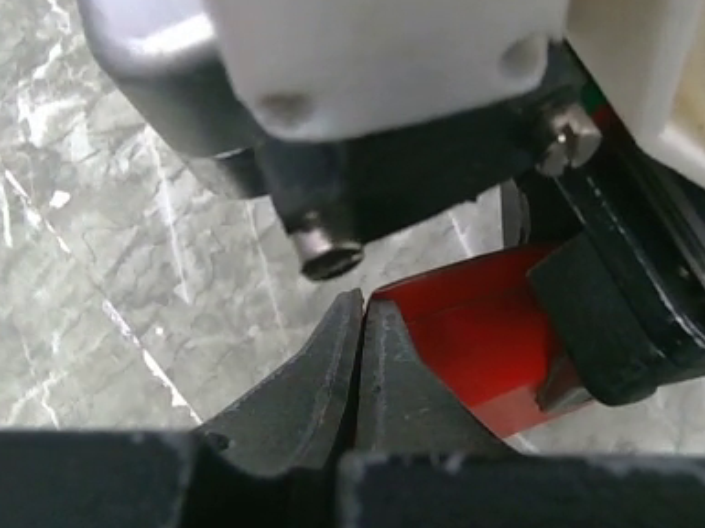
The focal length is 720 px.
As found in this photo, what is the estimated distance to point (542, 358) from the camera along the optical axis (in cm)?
16.3

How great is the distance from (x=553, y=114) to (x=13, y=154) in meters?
0.25

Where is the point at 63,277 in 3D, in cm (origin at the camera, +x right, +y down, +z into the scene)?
(-9.8, 0.4, 25.1)

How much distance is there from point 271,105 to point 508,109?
0.02 m

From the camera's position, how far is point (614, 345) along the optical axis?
89 millimetres

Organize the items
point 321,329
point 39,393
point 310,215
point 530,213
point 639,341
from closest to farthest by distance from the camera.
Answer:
point 310,215 → point 639,341 → point 321,329 → point 530,213 → point 39,393

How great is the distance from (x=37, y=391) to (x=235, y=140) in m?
0.20

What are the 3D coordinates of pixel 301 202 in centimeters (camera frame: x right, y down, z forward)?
(-0.4, -0.5, 5.4)

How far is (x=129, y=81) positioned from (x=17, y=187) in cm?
22.7

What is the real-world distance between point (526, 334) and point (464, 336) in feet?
0.05

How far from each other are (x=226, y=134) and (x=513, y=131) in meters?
0.03

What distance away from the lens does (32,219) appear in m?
0.26

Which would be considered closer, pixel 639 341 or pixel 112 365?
pixel 639 341

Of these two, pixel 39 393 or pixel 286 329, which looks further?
pixel 286 329

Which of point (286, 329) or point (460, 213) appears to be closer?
point (286, 329)

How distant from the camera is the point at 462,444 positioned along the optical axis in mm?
78

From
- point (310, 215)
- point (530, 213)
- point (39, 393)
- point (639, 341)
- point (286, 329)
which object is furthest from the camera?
point (286, 329)

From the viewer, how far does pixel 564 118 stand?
63 millimetres

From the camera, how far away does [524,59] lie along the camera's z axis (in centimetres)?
5.4

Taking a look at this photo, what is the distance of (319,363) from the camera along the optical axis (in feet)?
0.35

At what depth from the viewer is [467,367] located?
0.520ft

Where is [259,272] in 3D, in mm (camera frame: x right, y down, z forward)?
(-34, 3, 263)

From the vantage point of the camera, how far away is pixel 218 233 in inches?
10.49
